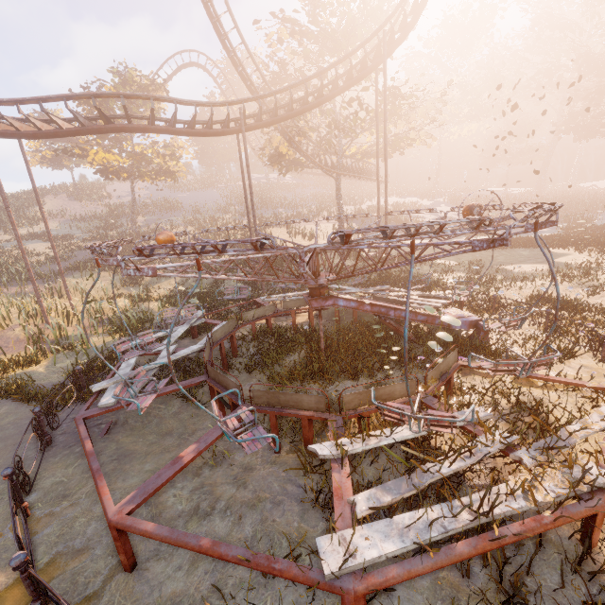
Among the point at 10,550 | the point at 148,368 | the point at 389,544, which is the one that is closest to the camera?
the point at 389,544

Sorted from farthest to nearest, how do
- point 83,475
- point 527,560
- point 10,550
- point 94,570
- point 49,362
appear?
point 49,362
point 83,475
point 10,550
point 94,570
point 527,560

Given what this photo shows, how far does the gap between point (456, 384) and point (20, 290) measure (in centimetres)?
2670

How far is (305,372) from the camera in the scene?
8.66m

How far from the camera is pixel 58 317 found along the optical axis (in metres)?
16.0

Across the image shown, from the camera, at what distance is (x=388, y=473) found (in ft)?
16.7

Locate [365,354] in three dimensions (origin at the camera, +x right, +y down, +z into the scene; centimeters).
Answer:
(185, 152, 890)

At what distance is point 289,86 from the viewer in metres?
14.9

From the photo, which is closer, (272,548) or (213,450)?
(272,548)

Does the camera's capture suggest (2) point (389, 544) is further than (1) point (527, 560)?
No

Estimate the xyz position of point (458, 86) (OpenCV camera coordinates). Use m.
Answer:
(22.87, -31.57, 44.22)

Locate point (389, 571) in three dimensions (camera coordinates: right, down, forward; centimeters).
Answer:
(90, 276, 311)

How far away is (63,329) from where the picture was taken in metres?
14.4

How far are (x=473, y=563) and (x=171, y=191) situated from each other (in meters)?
65.1

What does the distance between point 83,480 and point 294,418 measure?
4.27 metres

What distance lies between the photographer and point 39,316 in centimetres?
1585

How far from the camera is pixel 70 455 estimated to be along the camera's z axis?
21.0 ft

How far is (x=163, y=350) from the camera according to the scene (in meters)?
8.99

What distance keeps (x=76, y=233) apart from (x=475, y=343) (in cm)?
4319

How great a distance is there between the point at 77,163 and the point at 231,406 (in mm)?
56619

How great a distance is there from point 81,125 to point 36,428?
12.7 m

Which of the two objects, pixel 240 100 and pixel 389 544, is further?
pixel 240 100

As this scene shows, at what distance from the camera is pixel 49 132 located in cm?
1291
